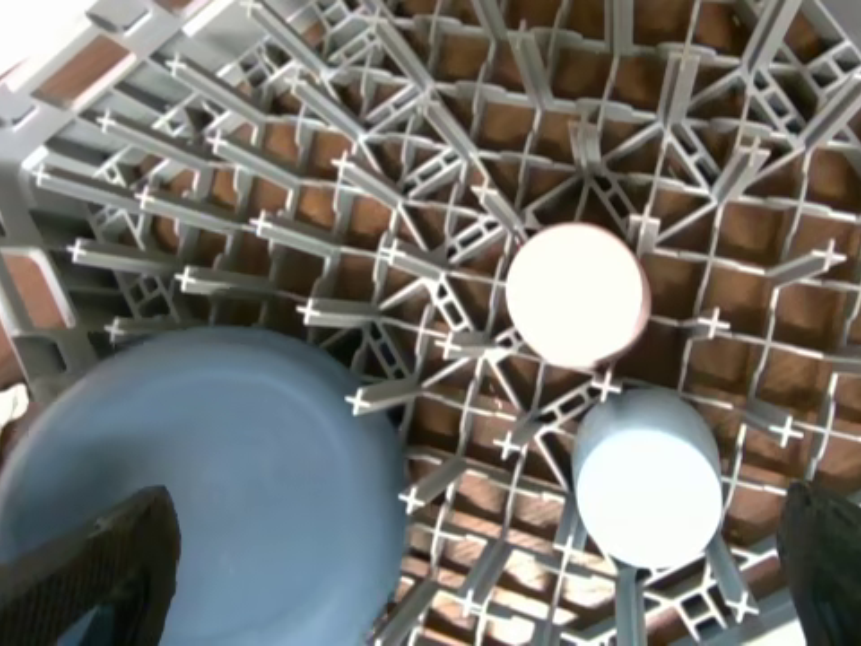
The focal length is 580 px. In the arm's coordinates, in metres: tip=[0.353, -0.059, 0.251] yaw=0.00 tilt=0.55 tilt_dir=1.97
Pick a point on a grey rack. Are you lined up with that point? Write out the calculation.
Grey rack: at (191, 178)
Spot straight below the gripper: (583, 412)
Gap right in the picture ≈ -0.275 m
Gap up in the picture ≈ 0.156 m
Picture right, in the arm's axes = (cos(yaw), sin(yaw)) = (cos(0.00), sin(0.00)) = (1.000, 0.000)
Picture up, in the arm's axes = (-sin(yaw), cos(yaw)) = (0.000, 1.000)
Move = gap right · picture right + gap up · picture up = -0.275 · (1.000, 0.000) + 0.156 · (0.000, 1.000) = (-0.275, 0.156) m
Target = tip + move = (0.353, -0.059) + (-0.275, 0.156) = (0.078, 0.097) m
Distance to move = √((-0.275)² + 0.156²) = 0.316 m
Lined up (within 0.02 m)? 0.316 ≥ 0.02, so no
